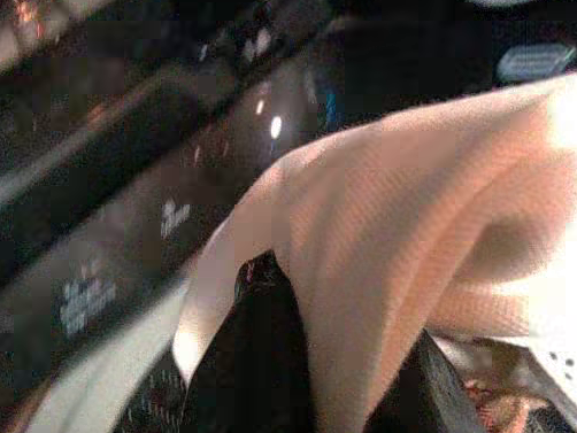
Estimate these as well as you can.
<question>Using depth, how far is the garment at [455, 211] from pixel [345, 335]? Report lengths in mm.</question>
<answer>Measured point to point, the garment at [455, 211] and pixel [345, 335] are 21 mm apart.</answer>
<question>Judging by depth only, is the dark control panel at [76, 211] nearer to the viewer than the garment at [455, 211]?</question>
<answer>No</answer>
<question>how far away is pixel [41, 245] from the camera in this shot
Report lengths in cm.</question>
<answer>Looking through the camera, pixel [41, 245] is about 27.7 cm away.</answer>
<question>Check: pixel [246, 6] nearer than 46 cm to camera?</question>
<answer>Yes</answer>
